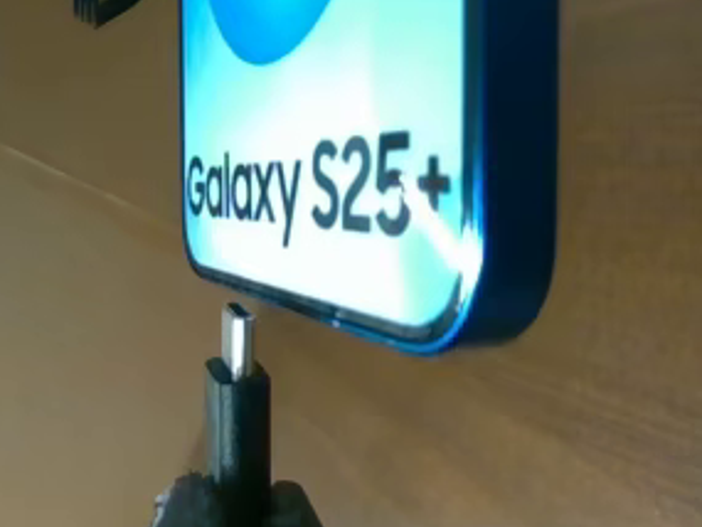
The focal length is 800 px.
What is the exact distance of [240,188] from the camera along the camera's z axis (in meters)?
0.097

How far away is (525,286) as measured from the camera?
0.061 meters

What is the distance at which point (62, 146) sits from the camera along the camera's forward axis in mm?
813

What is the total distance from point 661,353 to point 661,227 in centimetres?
7.3

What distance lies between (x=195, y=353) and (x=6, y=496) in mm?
257

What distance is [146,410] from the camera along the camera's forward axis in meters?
0.892

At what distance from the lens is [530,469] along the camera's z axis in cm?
45.4

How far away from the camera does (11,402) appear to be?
83.1 centimetres

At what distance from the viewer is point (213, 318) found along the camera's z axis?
2.975 feet

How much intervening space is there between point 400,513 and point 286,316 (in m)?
0.355

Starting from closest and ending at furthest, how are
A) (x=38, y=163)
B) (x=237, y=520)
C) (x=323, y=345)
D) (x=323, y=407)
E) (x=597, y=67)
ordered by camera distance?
(x=237, y=520) < (x=597, y=67) < (x=323, y=407) < (x=323, y=345) < (x=38, y=163)

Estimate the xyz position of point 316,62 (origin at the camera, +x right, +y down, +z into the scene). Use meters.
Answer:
(-0.004, -0.020, 0.078)

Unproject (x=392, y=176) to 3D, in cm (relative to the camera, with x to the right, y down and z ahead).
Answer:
(0.3, -0.7, 6.7)

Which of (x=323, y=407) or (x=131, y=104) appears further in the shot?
(x=131, y=104)

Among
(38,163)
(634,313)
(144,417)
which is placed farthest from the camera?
(144,417)

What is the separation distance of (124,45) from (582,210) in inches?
21.01

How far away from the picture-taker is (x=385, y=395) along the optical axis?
0.620 meters

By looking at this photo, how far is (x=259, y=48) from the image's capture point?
9.0 centimetres

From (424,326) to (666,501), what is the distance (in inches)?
13.84

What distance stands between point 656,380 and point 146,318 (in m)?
0.599

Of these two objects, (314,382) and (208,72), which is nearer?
(208,72)

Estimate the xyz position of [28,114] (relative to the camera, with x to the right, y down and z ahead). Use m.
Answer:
(-0.337, -0.155, 0.795)

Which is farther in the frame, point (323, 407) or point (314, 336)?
point (314, 336)
